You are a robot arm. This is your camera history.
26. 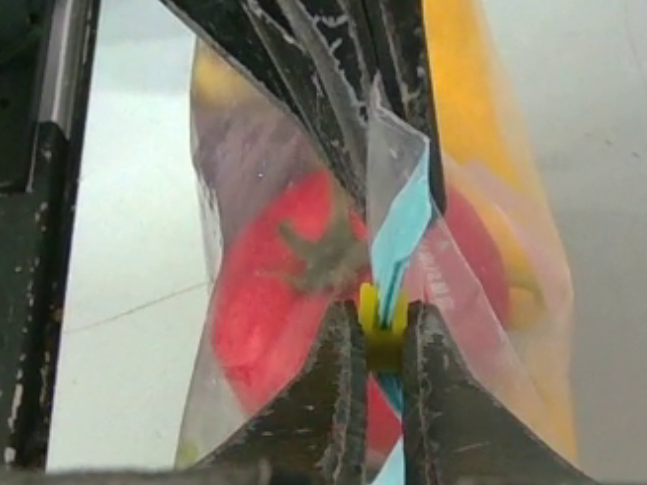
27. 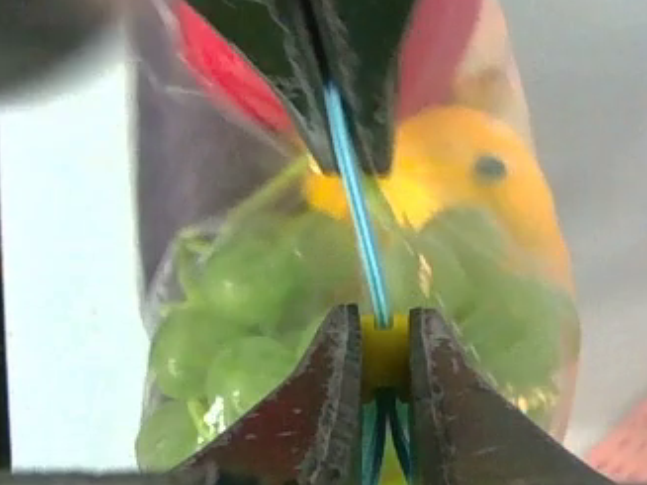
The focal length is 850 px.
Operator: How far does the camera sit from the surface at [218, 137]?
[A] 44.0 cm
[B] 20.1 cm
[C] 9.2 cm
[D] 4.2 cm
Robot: [B] 20.1 cm
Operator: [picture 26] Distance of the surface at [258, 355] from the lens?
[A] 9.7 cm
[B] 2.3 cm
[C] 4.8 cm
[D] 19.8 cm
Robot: [D] 19.8 cm
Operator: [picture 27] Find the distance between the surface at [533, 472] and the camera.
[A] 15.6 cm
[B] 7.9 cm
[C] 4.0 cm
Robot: [B] 7.9 cm
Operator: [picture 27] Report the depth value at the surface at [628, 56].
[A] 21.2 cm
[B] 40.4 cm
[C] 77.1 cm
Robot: [B] 40.4 cm
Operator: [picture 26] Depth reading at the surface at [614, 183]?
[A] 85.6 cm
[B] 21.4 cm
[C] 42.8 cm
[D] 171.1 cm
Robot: [C] 42.8 cm
